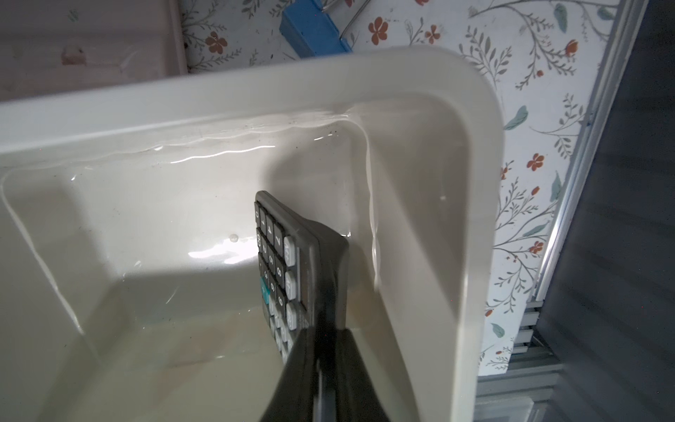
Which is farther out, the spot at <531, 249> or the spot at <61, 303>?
the spot at <531, 249>
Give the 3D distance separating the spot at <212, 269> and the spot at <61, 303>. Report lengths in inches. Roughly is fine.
4 in
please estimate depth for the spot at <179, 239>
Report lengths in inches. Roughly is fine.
9 in
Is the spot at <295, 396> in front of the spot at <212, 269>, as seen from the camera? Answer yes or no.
yes
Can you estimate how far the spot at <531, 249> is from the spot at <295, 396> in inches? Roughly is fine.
13 in
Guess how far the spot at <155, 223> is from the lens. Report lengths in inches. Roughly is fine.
8 in
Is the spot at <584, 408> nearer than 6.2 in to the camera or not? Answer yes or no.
no
